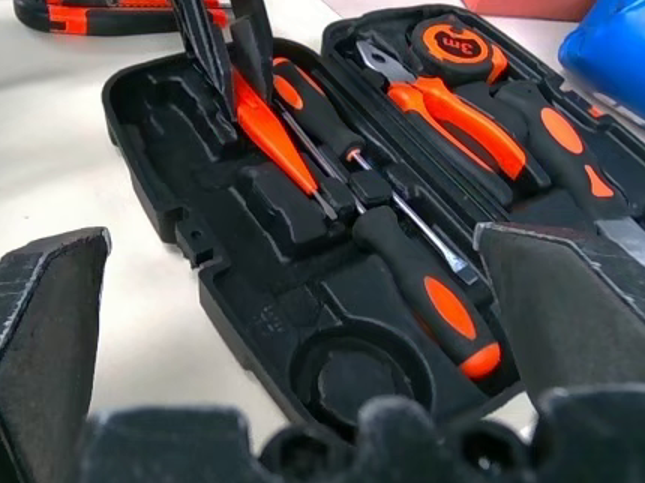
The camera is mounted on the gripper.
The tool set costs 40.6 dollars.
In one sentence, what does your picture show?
It shows an open black case of orange and black hand tools on a light surface, with a gripper holding a slim orange tool above it.

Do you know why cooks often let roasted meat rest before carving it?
Resting helps the meat keep more of its juices when it is cut.

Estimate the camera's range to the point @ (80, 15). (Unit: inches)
Around 13.7 inches

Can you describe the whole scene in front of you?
An open black tool case lies on a pale surface, holding screwdrivers, pliers and a tape measure in black and orange. A second gripper at the top is holding a slim orange tool over the case. My own dark gripper fingers show at the lower edges, and part of a shiny blue object is at the upper right.

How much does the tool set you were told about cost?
The tool set costs 40.6 dollars.

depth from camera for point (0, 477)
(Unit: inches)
Around 2.3 inches

